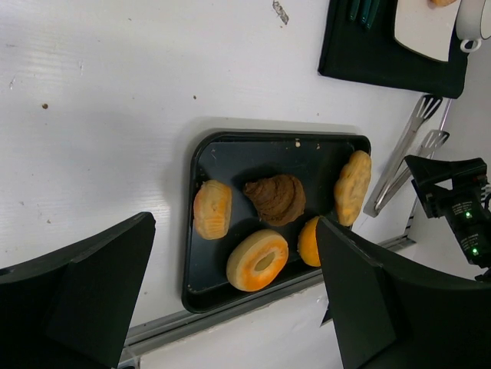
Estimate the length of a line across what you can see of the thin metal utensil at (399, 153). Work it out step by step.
Real size ≈ 28.3 cm
Edge pixels: (366, 213), (433, 95)
Size in the image = sqrt((433 - 366)^2 + (213 - 95)^2) = 136 px
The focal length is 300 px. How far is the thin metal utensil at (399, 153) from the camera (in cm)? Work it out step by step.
Distance from the camera = focal length * real size / size in the image = 300 * 28.3 / 136 = 62.4 cm
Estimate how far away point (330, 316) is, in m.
0.68
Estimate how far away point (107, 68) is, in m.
0.26
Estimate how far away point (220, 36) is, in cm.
31.0
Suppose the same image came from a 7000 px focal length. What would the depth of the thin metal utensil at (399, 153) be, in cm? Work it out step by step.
Distance from the camera = focal length * real size / size in the image = 7000 * 28.3 / 136 = 1456.6 cm
